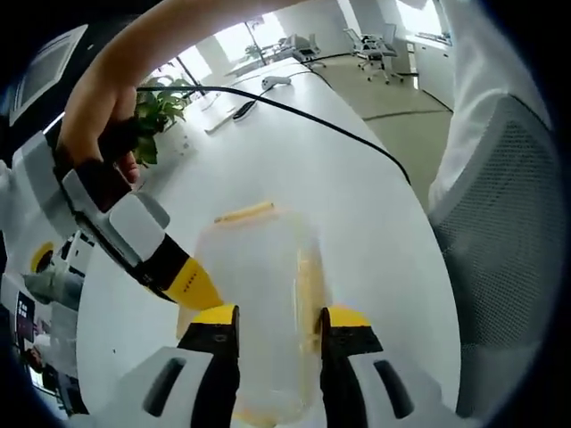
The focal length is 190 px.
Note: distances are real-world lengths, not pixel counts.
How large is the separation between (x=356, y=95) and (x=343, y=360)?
8.473 ft

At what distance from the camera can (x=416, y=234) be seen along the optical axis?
169 mm

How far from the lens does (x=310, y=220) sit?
0.232m

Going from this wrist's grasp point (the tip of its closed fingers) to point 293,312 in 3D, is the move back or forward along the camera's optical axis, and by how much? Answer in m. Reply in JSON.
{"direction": "forward", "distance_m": 0.053}

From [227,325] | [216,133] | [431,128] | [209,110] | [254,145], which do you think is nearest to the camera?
[227,325]

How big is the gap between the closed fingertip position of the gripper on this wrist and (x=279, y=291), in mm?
77

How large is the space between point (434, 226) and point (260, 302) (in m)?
0.221

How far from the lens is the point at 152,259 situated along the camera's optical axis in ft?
0.271

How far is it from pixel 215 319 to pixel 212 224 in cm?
23.1

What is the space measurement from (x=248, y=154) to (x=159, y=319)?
0.361 meters

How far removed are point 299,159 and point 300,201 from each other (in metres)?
0.092

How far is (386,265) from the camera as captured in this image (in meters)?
0.168

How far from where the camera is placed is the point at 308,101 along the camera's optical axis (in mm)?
437

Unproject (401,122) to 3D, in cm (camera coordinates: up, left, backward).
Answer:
(93.3, -112.4, -135.9)

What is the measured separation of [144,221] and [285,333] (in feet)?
0.531

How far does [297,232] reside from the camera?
0.229 meters

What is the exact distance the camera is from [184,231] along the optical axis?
1.054ft

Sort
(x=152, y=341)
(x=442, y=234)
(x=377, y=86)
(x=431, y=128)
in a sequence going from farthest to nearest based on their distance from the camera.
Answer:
(x=377, y=86) > (x=431, y=128) > (x=152, y=341) > (x=442, y=234)

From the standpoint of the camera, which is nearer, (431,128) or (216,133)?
(216,133)

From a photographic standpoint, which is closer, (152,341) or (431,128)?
(152,341)

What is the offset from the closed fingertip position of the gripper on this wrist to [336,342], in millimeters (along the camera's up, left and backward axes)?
(-4, -26, 55)

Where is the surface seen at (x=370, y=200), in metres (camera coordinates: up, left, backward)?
(0.025, -0.107, -0.214)

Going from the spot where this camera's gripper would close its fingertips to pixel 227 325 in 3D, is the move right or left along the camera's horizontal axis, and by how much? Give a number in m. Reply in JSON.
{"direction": "left", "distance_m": 0.026}

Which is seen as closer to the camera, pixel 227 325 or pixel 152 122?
pixel 227 325

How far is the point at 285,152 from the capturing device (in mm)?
330

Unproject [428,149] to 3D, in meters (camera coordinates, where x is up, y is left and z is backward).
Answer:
(0.575, -1.169, -1.109)

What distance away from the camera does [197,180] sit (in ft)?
1.332
